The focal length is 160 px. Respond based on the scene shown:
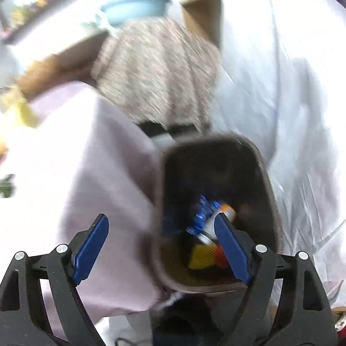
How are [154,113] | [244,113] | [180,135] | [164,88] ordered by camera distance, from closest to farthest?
1. [244,113]
2. [164,88]
3. [154,113]
4. [180,135]

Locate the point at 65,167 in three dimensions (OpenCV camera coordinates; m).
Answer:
(-0.104, -0.006, 0.136)

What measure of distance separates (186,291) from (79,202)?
184 millimetres

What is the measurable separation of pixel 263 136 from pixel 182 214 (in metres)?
0.318

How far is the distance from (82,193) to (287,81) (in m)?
0.357

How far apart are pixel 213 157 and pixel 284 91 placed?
0.222 meters

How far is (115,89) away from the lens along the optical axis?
635 mm

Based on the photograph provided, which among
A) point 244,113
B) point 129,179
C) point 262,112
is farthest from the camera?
point 244,113

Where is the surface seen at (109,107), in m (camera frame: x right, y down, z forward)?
(-0.108, -0.114, 0.255)

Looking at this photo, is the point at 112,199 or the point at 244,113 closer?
the point at 112,199

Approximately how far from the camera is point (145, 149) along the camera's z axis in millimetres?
371

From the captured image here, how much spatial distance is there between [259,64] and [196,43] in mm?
425

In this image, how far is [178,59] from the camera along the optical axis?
1.887 feet

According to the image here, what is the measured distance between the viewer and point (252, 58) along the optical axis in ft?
0.954

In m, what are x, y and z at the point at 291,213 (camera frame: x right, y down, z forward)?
(0.254, 0.086, 0.273)

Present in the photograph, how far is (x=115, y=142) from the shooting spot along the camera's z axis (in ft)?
0.882

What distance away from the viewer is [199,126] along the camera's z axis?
86.8cm

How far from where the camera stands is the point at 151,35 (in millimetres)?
478

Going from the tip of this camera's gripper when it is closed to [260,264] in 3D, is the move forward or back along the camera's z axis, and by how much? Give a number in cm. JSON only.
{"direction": "back", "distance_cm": 6.9}

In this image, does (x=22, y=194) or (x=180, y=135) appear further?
(x=180, y=135)

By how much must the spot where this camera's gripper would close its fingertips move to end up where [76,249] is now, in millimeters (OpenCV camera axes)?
(-42, 5, -61)

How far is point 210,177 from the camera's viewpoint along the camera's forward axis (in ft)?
1.424

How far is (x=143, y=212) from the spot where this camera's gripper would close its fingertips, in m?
0.127

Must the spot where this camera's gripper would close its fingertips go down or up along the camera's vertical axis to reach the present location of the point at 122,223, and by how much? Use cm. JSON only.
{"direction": "down", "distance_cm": 2.9}

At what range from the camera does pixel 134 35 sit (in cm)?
46.6

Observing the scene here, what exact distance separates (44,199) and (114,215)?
0.274 feet

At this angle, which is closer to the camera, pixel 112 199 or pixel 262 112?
pixel 112 199
